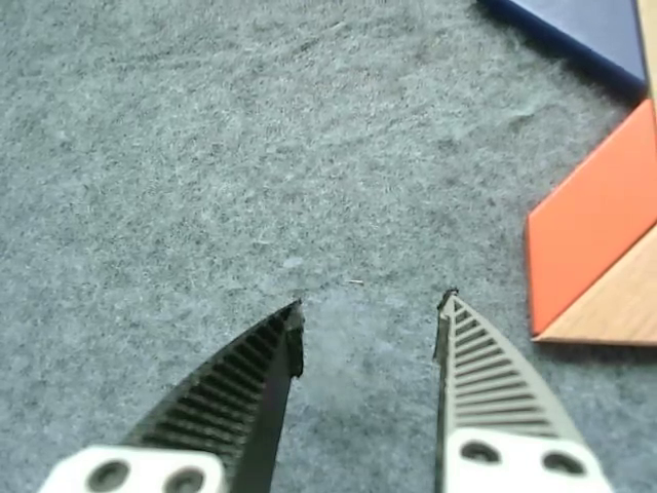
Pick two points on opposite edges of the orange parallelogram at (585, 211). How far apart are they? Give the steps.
Real span ≈ 2.4 cm
Edges: (560, 186), (625, 252)
Span in pixels = √((625 - 560)² + (252 - 186)²) = 93 px
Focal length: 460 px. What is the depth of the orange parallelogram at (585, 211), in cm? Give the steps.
Distance = focal length · real span / span in pixels = 460 · 2.4 / 93 = 11.9 cm
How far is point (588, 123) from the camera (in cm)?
14.4
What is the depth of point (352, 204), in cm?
15.9
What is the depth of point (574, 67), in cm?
14.8
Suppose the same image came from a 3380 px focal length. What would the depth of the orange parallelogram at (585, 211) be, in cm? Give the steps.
Distance = focal length · real span / span in pixels = 3380 · 2.4 / 93 = 87.2 cm
